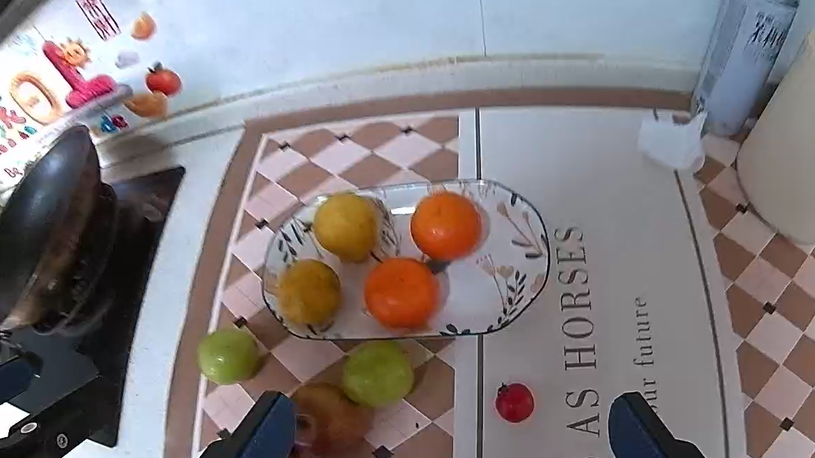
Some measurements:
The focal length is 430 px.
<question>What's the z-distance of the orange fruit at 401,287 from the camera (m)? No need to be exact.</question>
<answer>That's 0.36 m.</answer>
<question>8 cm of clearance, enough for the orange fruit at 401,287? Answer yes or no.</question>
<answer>Yes.</answer>
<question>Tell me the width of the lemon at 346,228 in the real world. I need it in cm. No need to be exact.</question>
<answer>Just about 6 cm.</answer>
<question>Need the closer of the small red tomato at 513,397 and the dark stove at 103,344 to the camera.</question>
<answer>It looks like the small red tomato is nearer.</answer>
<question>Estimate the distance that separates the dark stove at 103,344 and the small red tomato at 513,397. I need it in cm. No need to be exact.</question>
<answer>Best guess: 52 cm.</answer>
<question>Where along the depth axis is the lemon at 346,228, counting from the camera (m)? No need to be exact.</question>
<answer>0.38 m.</answer>
